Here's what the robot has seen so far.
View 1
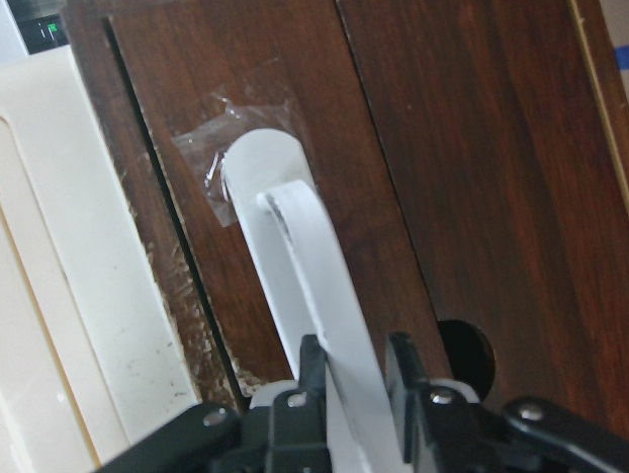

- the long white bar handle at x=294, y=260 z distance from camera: 14.3 cm
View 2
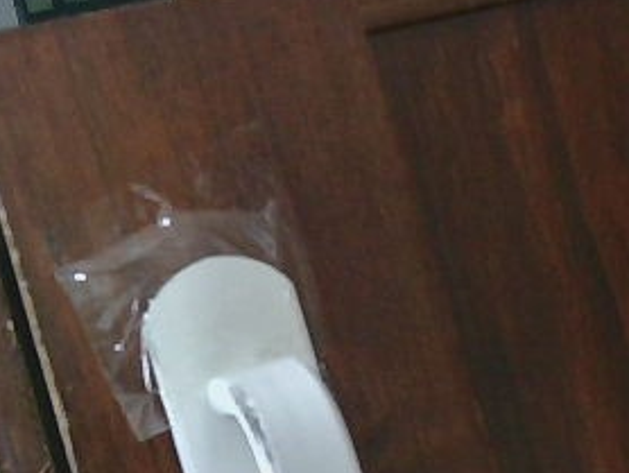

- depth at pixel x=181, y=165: 21.1 cm
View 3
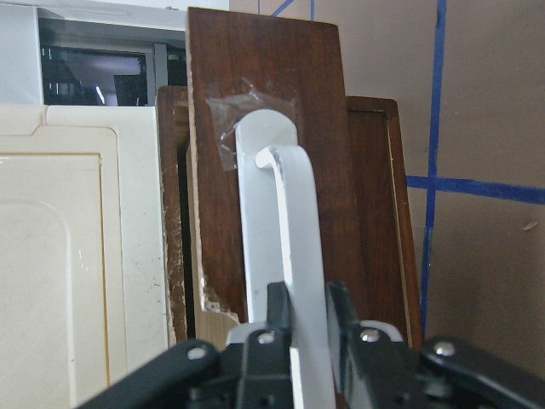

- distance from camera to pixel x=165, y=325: 27.7 cm
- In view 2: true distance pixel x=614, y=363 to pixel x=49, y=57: 15.5 cm
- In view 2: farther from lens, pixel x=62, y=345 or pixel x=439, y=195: pixel x=439, y=195
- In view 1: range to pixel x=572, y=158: 19.5 cm
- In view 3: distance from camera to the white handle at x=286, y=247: 14.8 cm
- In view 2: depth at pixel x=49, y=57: 20.8 cm
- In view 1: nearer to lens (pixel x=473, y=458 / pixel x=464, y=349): pixel x=473, y=458
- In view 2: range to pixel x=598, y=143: 27.5 cm
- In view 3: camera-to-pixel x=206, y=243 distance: 17.5 cm
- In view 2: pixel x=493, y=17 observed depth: 27.4 cm
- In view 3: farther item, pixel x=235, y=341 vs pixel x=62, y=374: pixel x=62, y=374
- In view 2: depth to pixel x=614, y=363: 26.7 cm
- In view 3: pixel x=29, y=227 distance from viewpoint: 25.9 cm
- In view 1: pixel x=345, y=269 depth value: 14.4 cm
